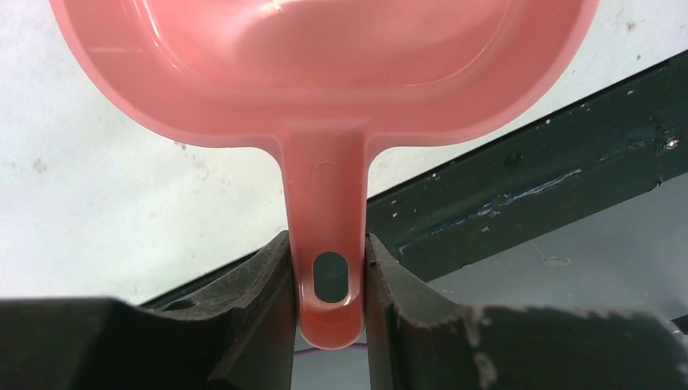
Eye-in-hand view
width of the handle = 0.023 metres
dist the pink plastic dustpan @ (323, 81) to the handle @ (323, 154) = 0.030 metres
